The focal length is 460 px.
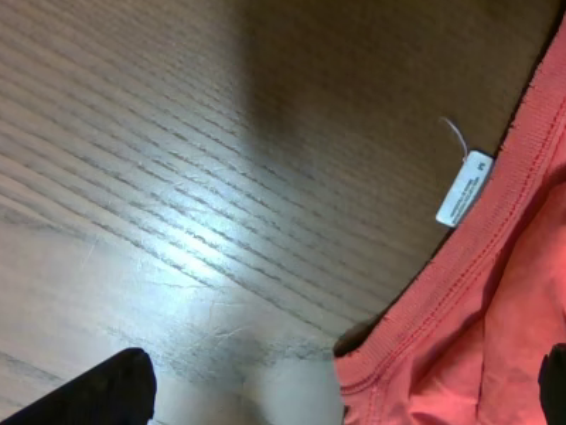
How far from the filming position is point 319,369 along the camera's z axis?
206mm

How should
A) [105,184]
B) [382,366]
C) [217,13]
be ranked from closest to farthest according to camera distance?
[217,13]
[105,184]
[382,366]

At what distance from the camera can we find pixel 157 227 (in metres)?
0.187

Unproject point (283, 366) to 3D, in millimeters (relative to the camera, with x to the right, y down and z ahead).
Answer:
(1, 68, 206)

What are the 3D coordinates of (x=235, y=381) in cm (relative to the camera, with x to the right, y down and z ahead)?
(-2.0, 7.5, 20.9)

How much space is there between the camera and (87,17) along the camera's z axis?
16.4 cm

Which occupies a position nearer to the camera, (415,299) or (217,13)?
(217,13)

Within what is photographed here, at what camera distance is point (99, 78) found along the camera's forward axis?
0.557 feet

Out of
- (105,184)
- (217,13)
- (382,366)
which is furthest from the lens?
(382,366)

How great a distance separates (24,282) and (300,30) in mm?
144

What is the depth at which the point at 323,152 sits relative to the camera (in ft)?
0.577

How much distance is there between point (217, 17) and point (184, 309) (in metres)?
0.114

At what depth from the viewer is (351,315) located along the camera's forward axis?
0.648 feet

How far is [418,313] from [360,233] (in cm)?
4.6

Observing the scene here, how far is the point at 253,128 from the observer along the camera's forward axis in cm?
17.4

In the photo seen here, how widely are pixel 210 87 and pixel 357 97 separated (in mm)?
53

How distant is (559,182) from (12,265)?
0.217 metres

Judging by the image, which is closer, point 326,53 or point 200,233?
point 326,53

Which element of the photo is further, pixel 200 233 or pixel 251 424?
pixel 251 424

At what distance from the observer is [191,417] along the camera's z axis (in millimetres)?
215

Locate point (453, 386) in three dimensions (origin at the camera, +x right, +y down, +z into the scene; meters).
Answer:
(0.076, 0.077, 0.196)

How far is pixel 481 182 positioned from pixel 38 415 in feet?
0.526

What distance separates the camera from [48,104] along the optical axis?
173 mm
